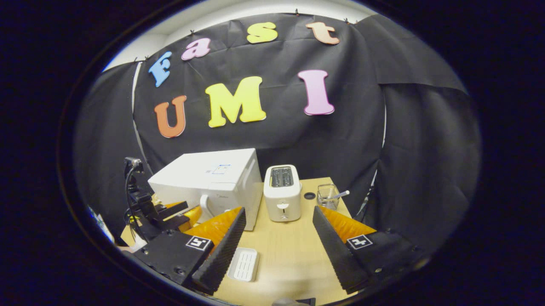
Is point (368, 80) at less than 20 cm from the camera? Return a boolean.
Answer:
false
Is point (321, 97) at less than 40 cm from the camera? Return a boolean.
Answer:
false
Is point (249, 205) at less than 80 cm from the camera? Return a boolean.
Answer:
true
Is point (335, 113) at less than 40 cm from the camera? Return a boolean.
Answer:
false
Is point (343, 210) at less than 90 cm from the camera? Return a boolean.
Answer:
true
